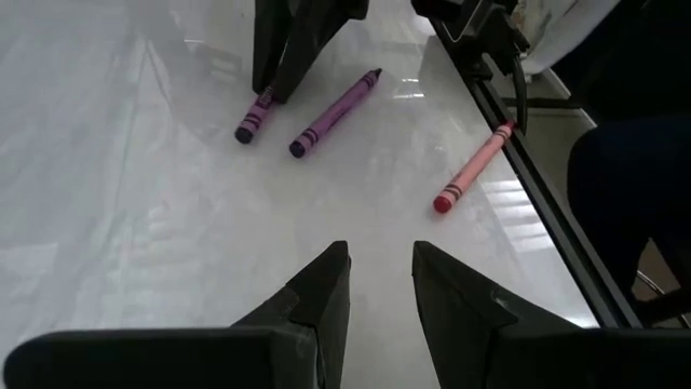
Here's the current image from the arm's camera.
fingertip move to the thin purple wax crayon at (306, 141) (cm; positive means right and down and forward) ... -3.2, -2.3, +7.8
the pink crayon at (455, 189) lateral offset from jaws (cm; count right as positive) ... +4.4
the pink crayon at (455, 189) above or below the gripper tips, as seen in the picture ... above
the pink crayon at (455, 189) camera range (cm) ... 17.7
